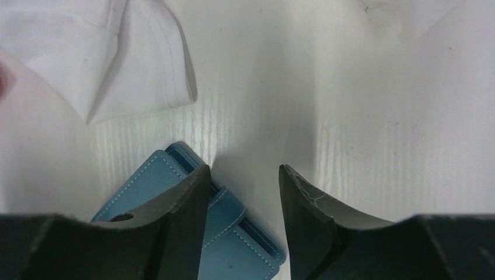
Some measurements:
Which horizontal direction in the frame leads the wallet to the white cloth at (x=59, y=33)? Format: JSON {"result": "left"}
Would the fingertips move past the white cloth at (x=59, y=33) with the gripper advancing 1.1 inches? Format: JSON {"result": false}
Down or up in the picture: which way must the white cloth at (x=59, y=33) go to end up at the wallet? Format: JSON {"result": "down"}
